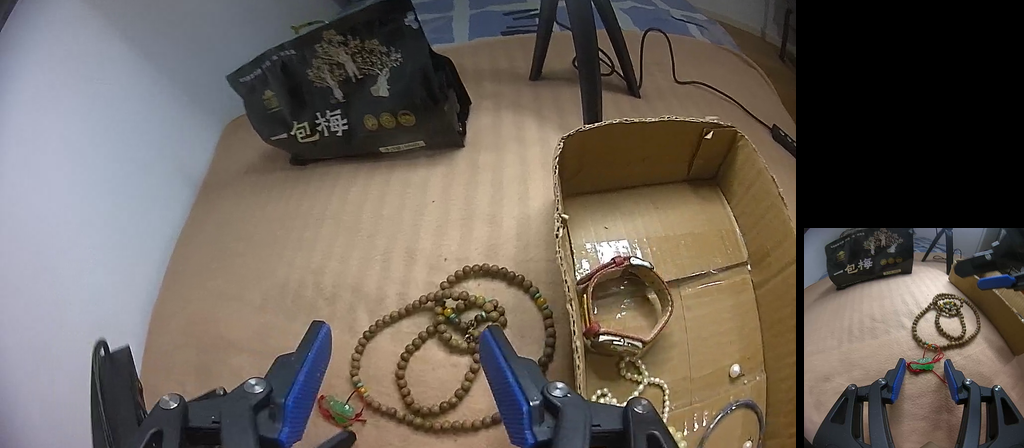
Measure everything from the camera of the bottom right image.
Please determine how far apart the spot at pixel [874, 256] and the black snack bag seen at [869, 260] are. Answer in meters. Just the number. 0.014
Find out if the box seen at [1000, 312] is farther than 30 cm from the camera No.
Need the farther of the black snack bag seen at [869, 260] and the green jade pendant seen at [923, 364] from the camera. black snack bag
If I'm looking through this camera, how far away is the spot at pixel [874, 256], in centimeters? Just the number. 18.5
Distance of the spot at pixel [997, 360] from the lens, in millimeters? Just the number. 132
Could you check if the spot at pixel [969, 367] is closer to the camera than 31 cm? Yes.
